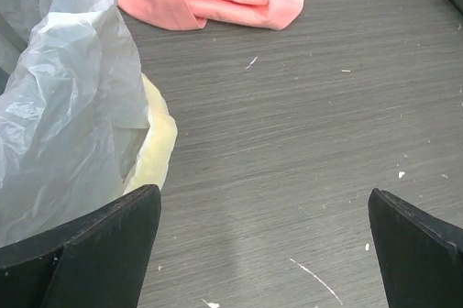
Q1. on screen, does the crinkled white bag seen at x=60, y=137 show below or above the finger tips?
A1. Above.

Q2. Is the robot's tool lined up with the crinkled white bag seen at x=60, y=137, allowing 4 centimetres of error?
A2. No.

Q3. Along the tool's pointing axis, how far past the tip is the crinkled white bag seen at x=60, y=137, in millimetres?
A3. 13 millimetres.

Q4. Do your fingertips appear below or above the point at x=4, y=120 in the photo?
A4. Below.

